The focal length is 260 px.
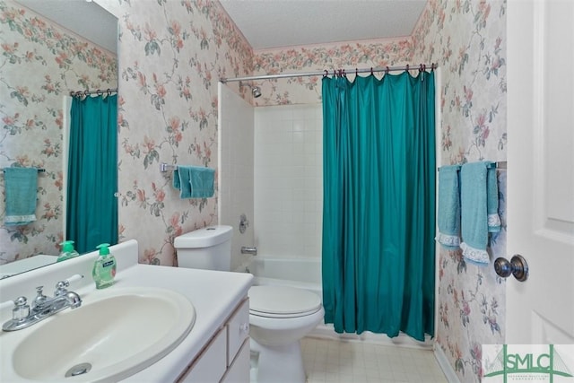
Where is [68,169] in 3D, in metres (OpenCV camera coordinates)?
(-0.73, -0.07, 0.86)

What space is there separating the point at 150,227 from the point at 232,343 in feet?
2.33

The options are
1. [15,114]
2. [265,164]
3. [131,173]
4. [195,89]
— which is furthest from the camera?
[265,164]

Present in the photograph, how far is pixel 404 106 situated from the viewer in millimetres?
1689

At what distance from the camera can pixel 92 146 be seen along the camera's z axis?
3.14 ft

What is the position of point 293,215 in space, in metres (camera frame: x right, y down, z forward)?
(0.07, 0.24, 2.55)

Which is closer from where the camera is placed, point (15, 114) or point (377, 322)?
point (15, 114)

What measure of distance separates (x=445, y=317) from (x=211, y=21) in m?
2.48

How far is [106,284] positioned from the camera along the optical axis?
869 mm

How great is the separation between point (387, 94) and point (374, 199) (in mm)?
707

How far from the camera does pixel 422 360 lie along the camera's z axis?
5.50 feet

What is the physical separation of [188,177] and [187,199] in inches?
6.6

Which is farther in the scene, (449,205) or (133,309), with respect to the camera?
(449,205)

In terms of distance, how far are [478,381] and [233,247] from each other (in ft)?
5.44

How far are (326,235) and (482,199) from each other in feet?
3.12

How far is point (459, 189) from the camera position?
124cm

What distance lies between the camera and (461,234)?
48.2 inches

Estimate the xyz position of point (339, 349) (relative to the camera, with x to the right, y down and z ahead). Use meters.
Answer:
(0.36, 1.09, 1.78)

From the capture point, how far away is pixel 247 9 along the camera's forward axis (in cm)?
192

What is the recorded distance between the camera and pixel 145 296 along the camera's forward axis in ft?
2.55

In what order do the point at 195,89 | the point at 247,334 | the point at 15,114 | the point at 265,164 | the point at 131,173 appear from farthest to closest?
1. the point at 265,164
2. the point at 195,89
3. the point at 131,173
4. the point at 247,334
5. the point at 15,114

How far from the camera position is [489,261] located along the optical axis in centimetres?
106
